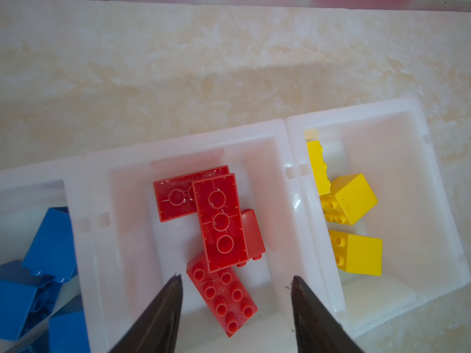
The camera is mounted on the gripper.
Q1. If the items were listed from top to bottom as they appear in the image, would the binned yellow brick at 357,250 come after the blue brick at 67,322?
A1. no

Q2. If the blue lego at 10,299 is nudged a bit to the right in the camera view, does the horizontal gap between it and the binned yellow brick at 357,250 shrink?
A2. yes

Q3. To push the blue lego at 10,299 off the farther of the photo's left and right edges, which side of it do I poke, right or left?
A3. left

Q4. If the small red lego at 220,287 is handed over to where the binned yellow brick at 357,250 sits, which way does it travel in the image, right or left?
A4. right

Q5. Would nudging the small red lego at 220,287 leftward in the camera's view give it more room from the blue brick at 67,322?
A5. no

